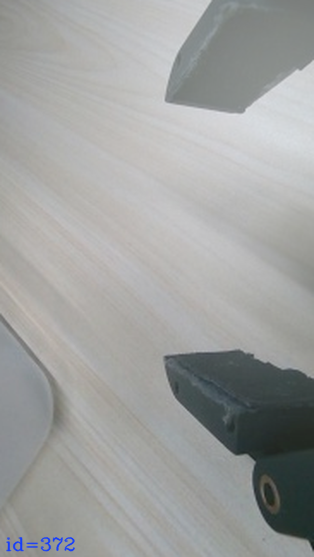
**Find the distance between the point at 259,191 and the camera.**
Depth: 5.5 inches.

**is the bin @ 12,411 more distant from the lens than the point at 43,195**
no

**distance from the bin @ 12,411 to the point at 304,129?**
Close to 5.9 inches.

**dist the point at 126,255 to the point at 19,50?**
Somewhere around 6.0 inches.

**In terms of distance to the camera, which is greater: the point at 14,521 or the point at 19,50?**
The point at 19,50 is the farther one.

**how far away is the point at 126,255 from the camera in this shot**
Its depth is about 6.4 inches.

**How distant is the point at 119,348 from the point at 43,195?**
3.5 inches or so.

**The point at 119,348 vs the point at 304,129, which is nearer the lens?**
It's the point at 304,129.

